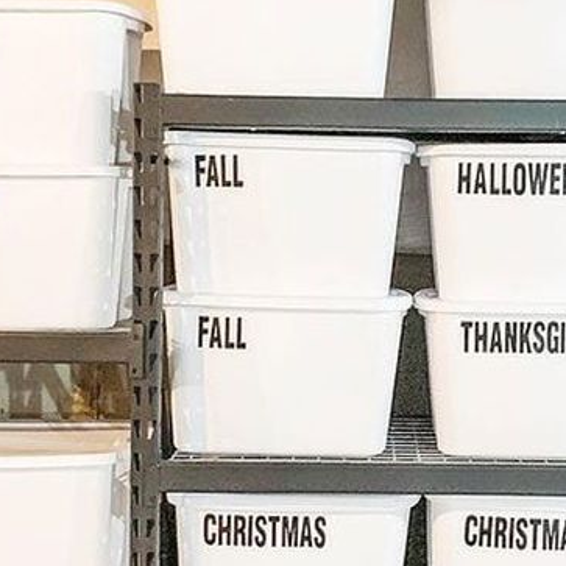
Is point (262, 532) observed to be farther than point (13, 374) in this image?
No

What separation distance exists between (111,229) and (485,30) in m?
0.74

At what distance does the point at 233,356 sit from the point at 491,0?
75cm

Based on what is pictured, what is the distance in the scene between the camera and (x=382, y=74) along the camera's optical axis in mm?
2085

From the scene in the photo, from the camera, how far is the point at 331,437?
2087 millimetres

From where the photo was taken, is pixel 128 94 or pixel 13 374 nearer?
pixel 128 94

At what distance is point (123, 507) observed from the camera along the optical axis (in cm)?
219

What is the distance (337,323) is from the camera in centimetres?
206

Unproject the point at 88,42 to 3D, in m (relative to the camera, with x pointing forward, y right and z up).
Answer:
(2.12, -0.33, 0.41)

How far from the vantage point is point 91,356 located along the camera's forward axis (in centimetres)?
211

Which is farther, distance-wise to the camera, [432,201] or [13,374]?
[13,374]

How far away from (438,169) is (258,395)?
0.50 meters

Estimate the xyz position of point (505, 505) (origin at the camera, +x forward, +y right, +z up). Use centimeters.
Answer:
(207, 40, -40)

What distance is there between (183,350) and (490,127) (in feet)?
2.14

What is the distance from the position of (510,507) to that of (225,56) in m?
0.92

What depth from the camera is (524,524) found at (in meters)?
2.06

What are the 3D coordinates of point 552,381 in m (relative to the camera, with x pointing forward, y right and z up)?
(2.05, 0.47, -0.17)

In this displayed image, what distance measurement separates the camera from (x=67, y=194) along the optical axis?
6.95 feet

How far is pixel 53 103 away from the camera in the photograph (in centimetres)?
213

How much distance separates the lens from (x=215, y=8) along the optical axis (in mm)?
2066

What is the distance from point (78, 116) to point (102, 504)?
68 centimetres
